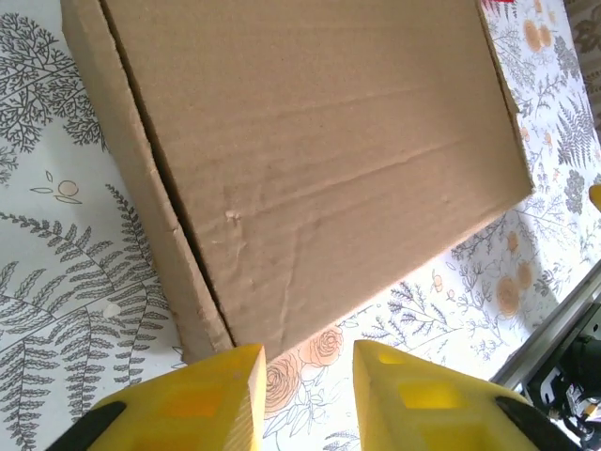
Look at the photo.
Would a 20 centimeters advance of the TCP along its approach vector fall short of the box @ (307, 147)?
no
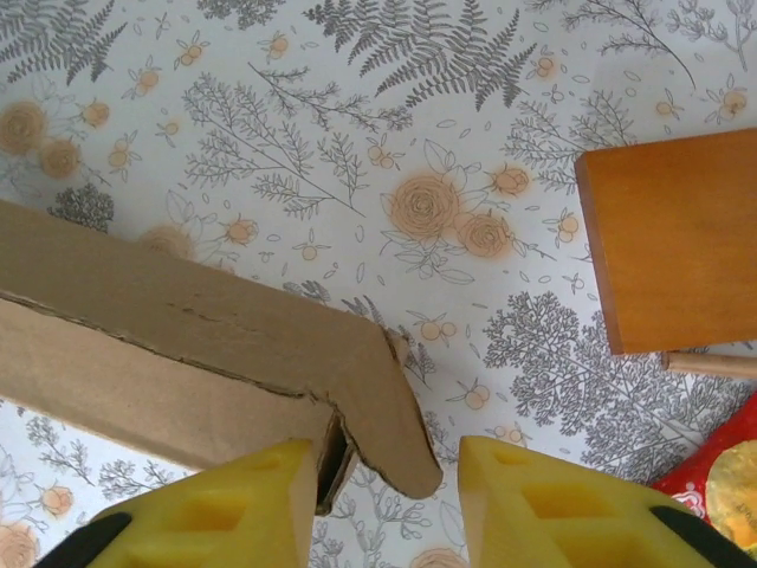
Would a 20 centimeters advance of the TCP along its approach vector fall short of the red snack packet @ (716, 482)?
no
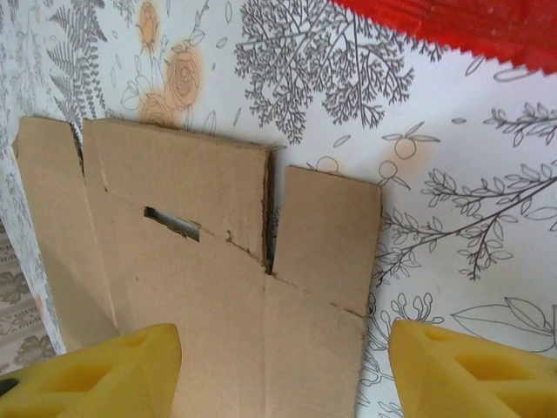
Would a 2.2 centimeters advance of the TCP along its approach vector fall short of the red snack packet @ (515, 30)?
no
